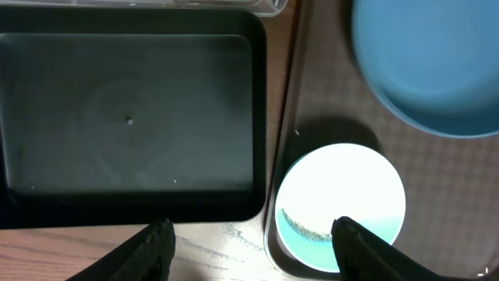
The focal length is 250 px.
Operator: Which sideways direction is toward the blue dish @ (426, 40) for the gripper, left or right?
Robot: Right.
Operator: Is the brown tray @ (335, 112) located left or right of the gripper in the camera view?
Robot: Right.
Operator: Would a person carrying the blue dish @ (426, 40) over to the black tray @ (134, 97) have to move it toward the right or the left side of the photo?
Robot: Left.
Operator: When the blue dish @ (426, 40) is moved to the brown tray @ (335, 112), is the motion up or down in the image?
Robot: Down.
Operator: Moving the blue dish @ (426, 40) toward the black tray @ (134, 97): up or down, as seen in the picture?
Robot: Down.
